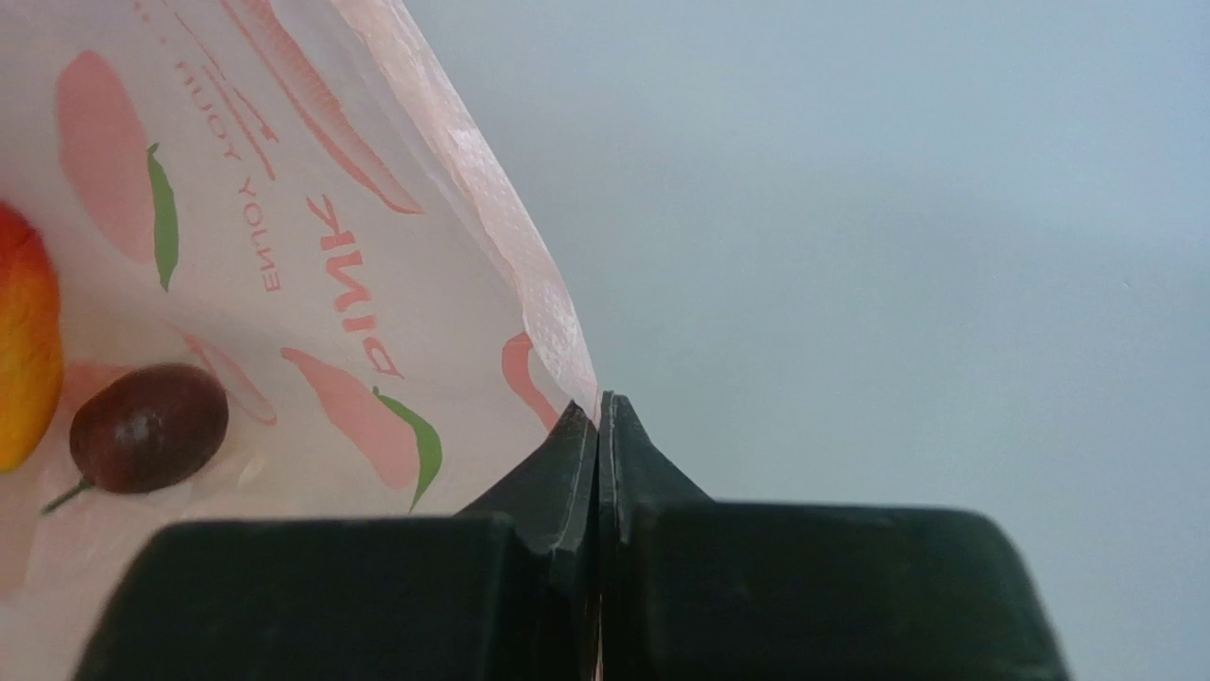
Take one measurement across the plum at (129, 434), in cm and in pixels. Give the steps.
Real size ≈ 5.2 cm
Endpoints: (118, 378), (142, 492)
Size in pixels = √((142 − 118)² + (492 − 378)²) = 116 px
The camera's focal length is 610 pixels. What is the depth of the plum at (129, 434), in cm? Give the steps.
Depth = focal length × real size / size in pixels = 610 × 5.2 / 116 = 27.3 cm
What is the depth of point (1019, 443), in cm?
37.2
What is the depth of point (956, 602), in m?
0.031
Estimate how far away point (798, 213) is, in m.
0.347
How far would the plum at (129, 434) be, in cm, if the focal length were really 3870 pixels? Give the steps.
Depth = focal length × real size / size in pixels = 3870 × 5.2 / 116 = 173.5 cm
